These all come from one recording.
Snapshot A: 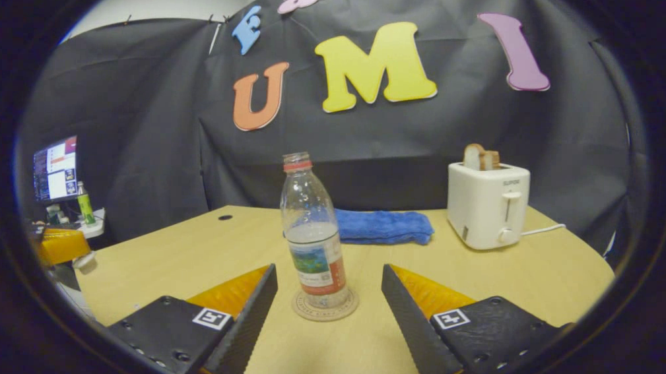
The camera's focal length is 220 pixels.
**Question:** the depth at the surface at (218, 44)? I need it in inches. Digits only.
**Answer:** 31.3

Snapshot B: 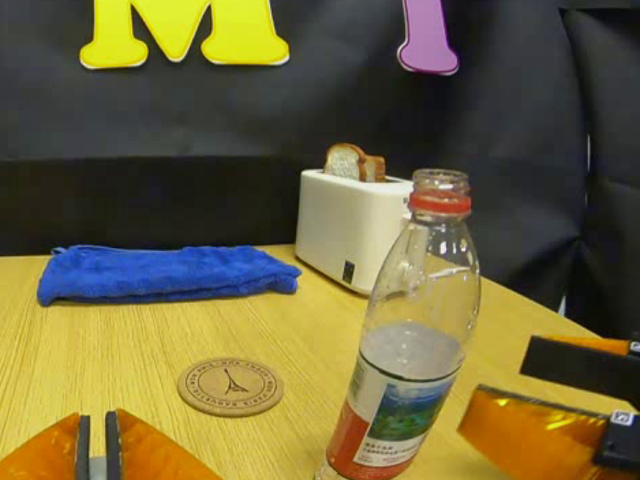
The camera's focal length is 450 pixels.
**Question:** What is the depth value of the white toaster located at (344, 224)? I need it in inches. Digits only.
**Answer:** 23.8

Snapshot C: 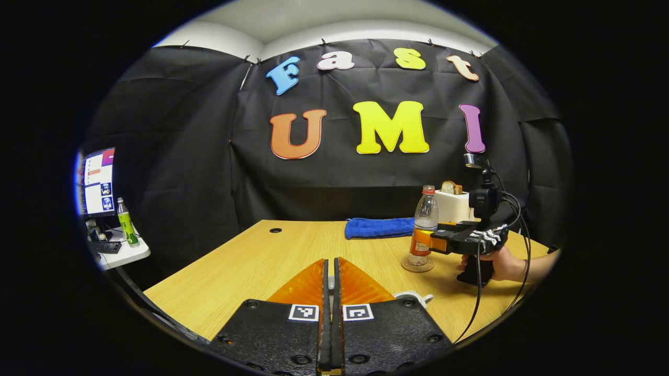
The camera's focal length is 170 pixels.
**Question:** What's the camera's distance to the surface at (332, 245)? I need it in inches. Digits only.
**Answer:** 20.5

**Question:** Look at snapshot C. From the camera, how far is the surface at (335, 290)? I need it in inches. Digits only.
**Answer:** 3.7

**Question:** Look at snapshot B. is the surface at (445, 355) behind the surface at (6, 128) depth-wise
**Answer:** no

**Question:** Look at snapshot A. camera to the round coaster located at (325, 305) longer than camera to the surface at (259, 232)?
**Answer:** no

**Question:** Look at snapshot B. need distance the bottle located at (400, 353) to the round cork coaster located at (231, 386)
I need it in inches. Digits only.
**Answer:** 7.9

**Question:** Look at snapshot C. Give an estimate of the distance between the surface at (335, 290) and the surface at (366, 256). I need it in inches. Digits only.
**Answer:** 15.0

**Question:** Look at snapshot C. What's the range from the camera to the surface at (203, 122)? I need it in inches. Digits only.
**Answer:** 24.3

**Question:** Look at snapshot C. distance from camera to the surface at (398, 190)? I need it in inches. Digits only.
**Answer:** 28.2

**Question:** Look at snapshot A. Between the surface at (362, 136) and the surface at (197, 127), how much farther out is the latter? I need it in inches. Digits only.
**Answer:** 12.9

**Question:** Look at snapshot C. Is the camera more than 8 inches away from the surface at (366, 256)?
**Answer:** yes

